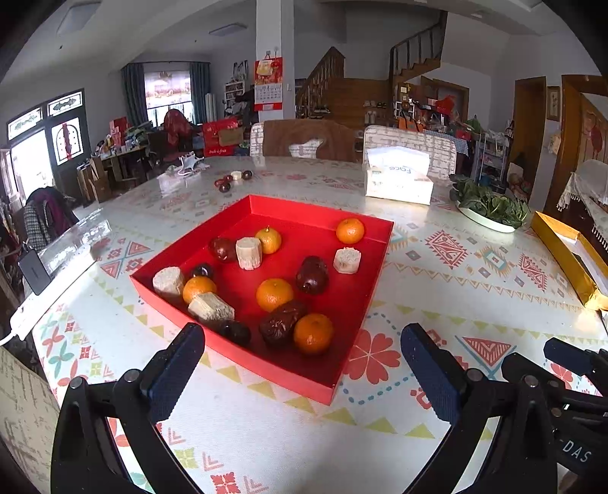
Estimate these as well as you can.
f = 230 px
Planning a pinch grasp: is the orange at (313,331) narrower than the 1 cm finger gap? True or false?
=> False
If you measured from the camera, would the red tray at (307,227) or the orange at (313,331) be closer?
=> The orange
